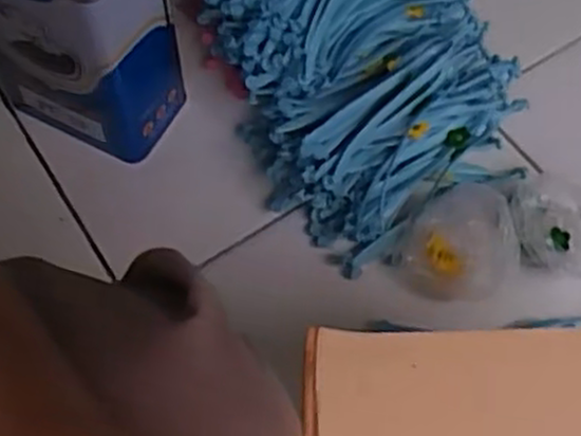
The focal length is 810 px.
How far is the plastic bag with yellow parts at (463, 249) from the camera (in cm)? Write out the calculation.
Opposite edges: (392, 258), (519, 258)
True span ≈ 11.2 cm
Apparent span = 519 − 392 = 127 px
Depth = focal length × true span ÷ apparent span = 810 × 11.2 ÷ 127 = 71.4 cm
